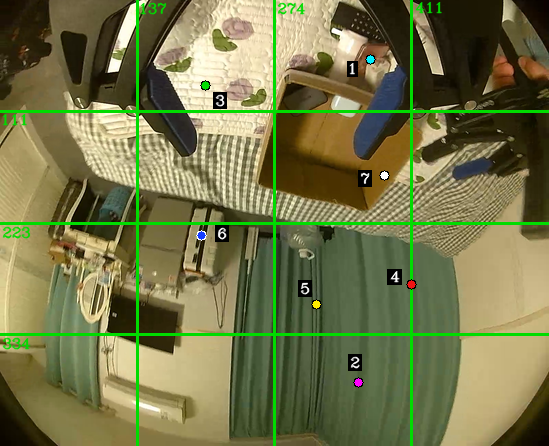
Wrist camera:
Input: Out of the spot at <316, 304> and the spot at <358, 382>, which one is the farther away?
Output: The spot at <316, 304>
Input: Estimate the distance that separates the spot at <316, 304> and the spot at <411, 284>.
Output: 124.2 cm
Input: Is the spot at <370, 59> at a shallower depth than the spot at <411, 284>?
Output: Yes
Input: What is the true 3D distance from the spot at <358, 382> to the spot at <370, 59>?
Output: 190.1 cm
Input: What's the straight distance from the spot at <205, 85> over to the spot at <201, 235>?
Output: 157.3 cm
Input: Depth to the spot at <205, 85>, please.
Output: 30.1 cm
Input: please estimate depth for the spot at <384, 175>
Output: 34.1 cm
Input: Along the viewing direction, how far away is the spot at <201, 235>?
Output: 173.4 cm
